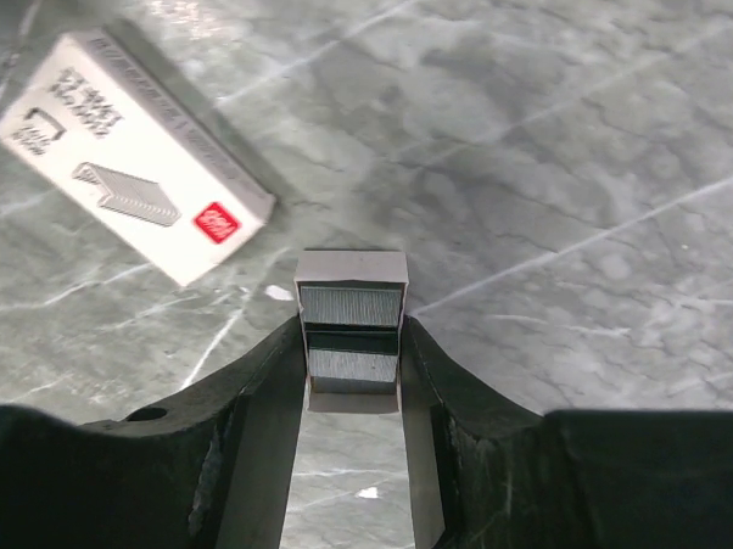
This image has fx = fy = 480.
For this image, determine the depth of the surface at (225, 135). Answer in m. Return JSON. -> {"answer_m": 0.117}
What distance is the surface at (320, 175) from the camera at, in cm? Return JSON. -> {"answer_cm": 12.3}
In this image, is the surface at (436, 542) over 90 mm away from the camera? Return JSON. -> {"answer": false}
